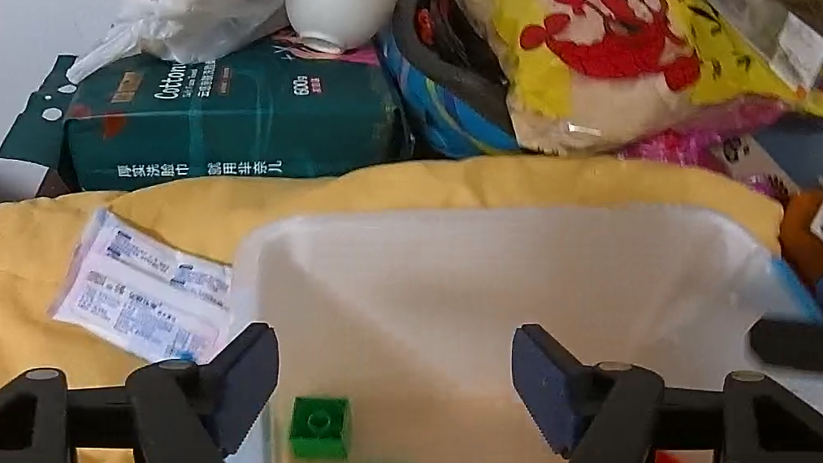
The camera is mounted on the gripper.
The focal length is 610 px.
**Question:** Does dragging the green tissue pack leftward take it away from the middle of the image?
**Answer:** yes

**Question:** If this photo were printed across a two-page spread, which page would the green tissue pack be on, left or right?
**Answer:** left

